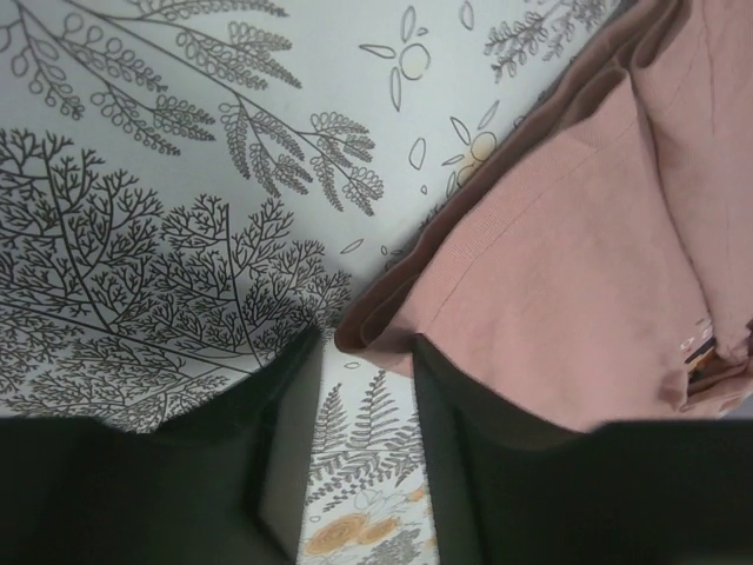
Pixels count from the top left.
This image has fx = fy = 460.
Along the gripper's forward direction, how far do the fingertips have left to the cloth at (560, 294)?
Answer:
Around 4.1 cm
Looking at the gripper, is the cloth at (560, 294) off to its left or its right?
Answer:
Right
